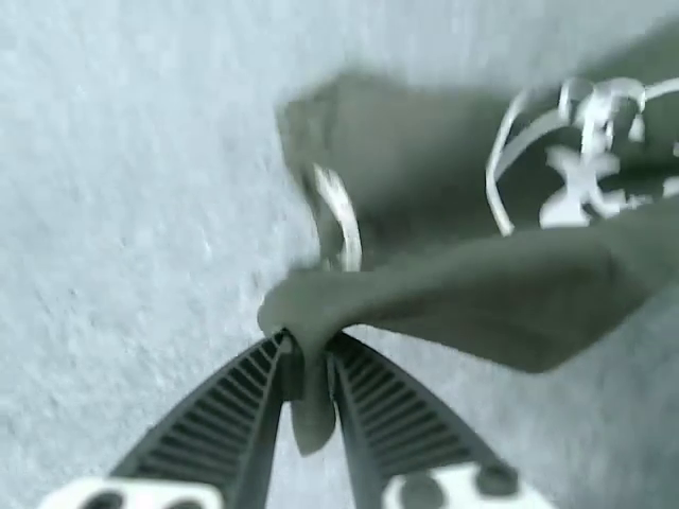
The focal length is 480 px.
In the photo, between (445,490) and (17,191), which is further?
(17,191)

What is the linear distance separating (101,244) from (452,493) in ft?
0.949

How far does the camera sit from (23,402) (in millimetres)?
313

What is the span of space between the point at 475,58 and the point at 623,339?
0.576 feet

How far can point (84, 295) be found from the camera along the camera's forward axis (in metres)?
0.308

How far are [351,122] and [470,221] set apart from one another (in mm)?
82

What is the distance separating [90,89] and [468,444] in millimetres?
313

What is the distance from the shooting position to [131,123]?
304 millimetres

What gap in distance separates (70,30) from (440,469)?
1.116ft

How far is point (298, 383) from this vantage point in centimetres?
12.2

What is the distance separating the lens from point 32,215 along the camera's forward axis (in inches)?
12.41

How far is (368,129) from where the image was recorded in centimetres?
25.9

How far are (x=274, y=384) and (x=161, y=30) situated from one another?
0.882 feet

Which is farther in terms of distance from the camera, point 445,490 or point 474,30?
point 474,30

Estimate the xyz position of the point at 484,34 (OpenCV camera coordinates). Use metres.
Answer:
(0.085, -0.119, 0.268)

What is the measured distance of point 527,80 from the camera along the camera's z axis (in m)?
0.268

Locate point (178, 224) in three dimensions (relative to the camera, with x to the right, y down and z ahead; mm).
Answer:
(-94, -16, 300)

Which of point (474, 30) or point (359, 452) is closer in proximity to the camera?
point (359, 452)

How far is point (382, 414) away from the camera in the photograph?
9.7cm

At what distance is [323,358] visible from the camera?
0.405 ft

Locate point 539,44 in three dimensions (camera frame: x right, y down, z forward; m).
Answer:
(0.115, -0.113, 0.267)
